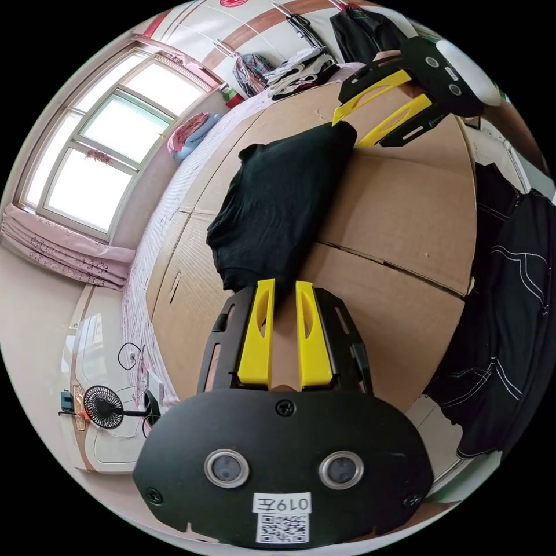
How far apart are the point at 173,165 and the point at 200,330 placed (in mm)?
2383

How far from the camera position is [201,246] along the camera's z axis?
416mm

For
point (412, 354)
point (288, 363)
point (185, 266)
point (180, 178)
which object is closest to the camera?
point (412, 354)

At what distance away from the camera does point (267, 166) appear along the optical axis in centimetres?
25.9

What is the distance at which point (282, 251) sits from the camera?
0.739 ft

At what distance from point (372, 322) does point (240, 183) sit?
348 mm

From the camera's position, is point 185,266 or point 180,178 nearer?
point 185,266

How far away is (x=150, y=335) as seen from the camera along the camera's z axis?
0.574 m

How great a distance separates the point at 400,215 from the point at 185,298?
495mm

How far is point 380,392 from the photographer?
13.3 cm

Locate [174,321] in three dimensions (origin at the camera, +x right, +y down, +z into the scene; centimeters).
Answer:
(-32.1, 11.8, 42.2)

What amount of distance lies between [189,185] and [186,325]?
0.931m

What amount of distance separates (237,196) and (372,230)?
26.9 cm

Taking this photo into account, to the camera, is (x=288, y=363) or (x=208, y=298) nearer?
(x=288, y=363)

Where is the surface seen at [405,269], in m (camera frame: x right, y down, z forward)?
(0.138, -0.014, 0.149)

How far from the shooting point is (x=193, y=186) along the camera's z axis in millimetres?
675

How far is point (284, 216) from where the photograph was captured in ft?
0.772

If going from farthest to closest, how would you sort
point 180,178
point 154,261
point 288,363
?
point 180,178
point 154,261
point 288,363

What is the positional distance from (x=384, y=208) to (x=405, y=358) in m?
0.178

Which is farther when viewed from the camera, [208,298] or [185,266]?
[185,266]

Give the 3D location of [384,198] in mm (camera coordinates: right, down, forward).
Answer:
(136, -110, 173)

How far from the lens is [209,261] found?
37.1 centimetres

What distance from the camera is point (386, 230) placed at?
168 millimetres
